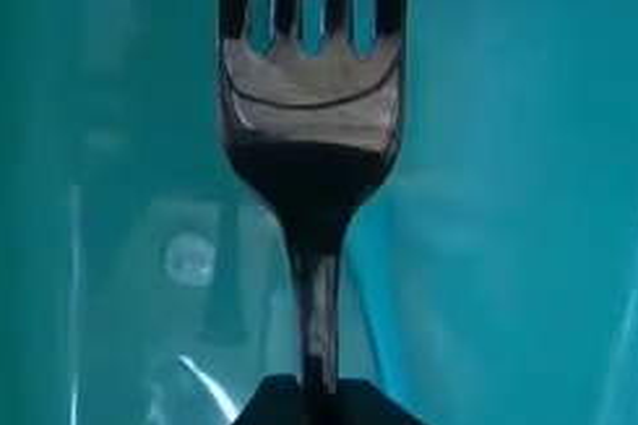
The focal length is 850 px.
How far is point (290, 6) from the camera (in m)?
0.10
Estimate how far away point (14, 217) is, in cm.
18.4
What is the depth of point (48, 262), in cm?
19.0
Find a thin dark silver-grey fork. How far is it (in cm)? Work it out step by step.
Position in the image: (305, 102)
Edge pixels: (220, 91), (402, 94)
Size in the image = √((402 - 220)² + (94 - 91)²) = 182 px
Actual size ≈ 2.3 cm
Depth = focal length × actual size / size in the image = 850 × 2.3 / 182 = 10.7 cm
